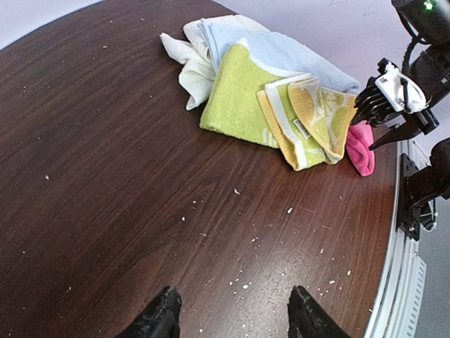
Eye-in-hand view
Input: From the tips of the fingers, how far is it to the light blue towel located at (277, 49)? No need to be exact.
Output: 38 cm
